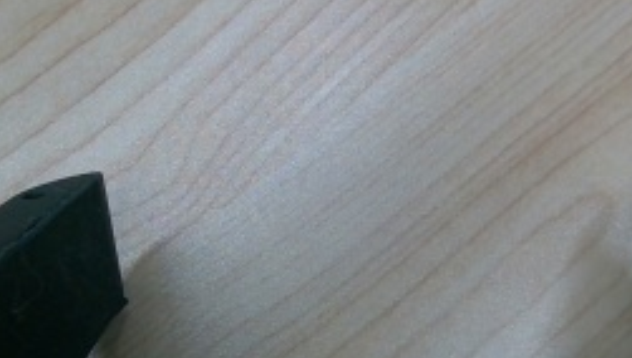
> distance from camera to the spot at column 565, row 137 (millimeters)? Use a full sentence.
In camera coordinates, the spot at column 565, row 137 has a depth of 105 millimeters.
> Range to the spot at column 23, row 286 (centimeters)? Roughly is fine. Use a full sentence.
In this image, the depth of the spot at column 23, row 286 is roughly 6 centimeters.
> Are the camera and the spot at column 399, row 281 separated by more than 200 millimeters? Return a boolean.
false
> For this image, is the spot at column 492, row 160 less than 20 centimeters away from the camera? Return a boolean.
true
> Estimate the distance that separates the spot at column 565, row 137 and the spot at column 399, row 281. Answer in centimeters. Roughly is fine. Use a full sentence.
As the crow flies, the spot at column 565, row 137 to the spot at column 399, row 281 is 4 centimeters.
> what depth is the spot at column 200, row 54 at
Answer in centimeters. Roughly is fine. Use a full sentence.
From the viewpoint of this photo, the spot at column 200, row 54 is 12 centimeters away.
